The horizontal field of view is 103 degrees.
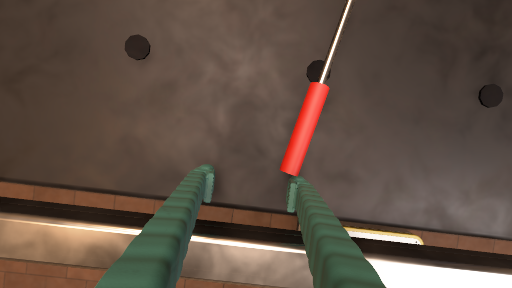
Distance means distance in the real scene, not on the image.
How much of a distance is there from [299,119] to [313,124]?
0.066 ft

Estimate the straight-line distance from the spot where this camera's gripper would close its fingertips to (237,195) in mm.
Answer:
28

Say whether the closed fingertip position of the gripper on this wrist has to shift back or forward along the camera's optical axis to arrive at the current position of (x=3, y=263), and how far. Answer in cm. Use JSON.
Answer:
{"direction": "forward", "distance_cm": 84.5}

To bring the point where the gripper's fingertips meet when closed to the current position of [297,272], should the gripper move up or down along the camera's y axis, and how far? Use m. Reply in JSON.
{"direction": "down", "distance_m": 0.099}

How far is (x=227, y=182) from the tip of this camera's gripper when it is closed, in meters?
0.037

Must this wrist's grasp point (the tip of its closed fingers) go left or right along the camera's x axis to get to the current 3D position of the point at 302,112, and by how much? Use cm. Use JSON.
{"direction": "right", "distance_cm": 7.2}

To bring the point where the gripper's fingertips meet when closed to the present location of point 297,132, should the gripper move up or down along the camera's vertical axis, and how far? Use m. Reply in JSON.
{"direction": "up", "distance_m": 0.077}

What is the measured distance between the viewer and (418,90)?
1.015 ft

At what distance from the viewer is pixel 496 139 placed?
1.032ft

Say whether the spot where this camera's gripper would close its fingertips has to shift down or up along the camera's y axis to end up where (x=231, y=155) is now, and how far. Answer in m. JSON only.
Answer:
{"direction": "up", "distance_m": 0.044}

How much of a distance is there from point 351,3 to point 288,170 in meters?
0.246

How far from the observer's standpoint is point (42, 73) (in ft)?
0.968

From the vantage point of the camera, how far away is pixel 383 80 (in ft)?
1.009

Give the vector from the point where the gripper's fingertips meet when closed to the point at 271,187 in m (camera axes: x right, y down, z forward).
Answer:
(0.031, 0.004, 0.012)

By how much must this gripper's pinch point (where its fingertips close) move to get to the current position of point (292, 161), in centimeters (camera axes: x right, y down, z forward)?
(5.7, -3.8, -1.6)

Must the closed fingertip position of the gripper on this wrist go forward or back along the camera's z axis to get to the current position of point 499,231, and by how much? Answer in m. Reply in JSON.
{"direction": "forward", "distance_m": 0.023}

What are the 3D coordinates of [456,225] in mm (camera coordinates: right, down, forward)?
(309, 125, 317)

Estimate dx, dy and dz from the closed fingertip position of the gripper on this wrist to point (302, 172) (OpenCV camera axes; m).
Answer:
(0.077, -0.019, 0.012)

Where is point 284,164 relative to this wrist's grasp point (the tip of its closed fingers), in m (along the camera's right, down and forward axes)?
(0.047, -0.033, -0.011)

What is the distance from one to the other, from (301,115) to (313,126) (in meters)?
0.022
